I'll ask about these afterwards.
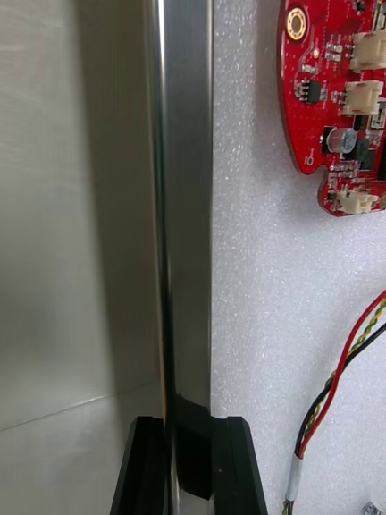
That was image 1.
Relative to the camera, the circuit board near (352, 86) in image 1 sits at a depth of 0.11 meters.
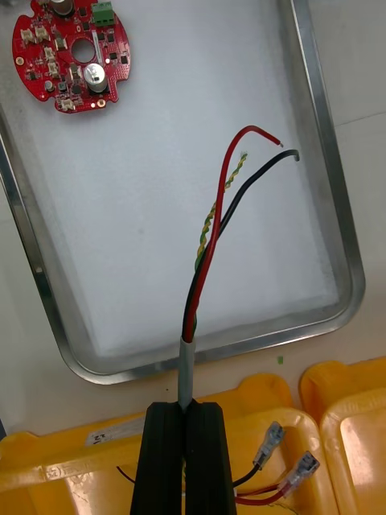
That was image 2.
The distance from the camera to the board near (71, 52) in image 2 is 0.25 meters.
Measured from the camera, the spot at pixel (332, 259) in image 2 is 0.27 meters away.
